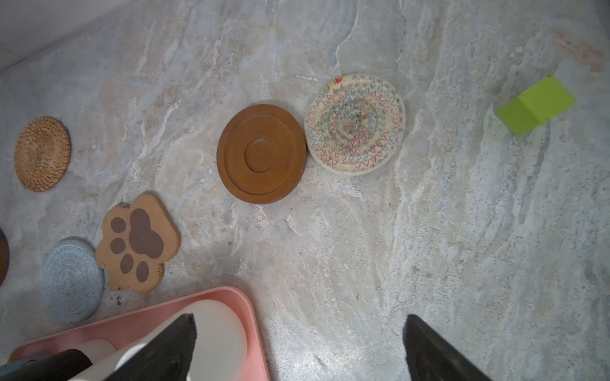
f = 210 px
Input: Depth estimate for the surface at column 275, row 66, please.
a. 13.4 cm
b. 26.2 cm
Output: b. 26.2 cm
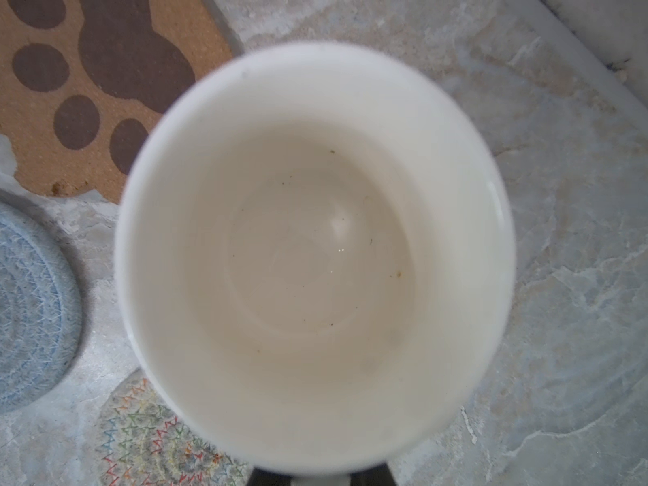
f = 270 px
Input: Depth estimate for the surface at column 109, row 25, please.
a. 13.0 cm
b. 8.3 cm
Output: a. 13.0 cm
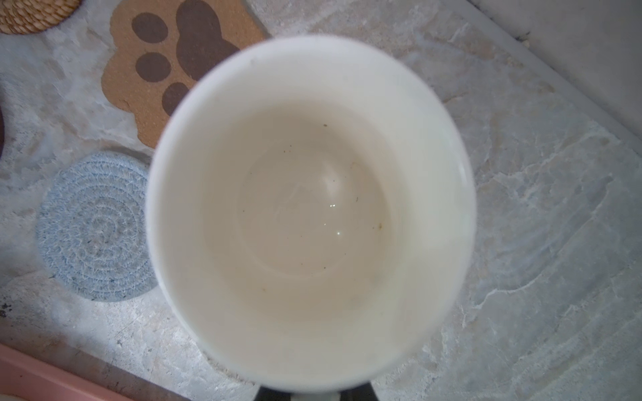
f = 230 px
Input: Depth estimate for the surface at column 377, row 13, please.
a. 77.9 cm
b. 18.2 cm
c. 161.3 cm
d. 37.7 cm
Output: b. 18.2 cm
